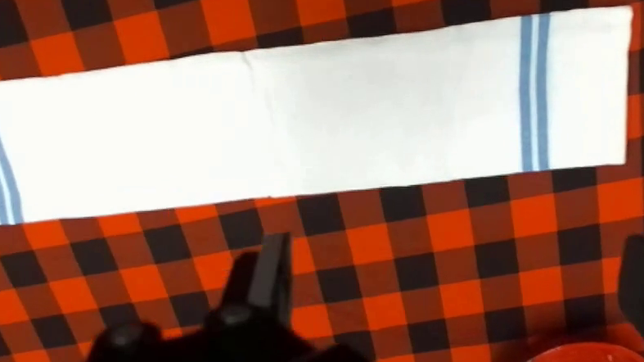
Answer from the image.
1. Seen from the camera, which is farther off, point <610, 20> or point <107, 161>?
point <107, 161>
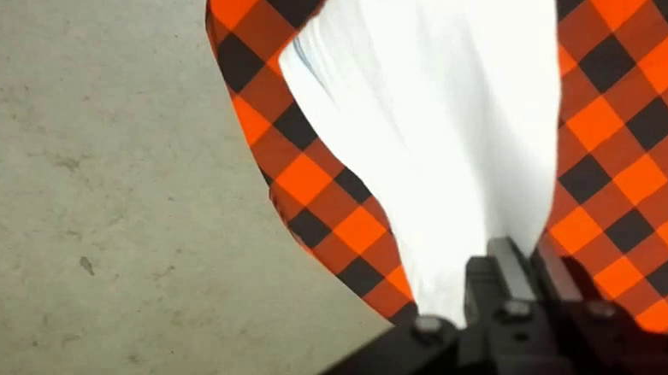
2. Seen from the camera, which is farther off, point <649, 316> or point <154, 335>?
point <154, 335>
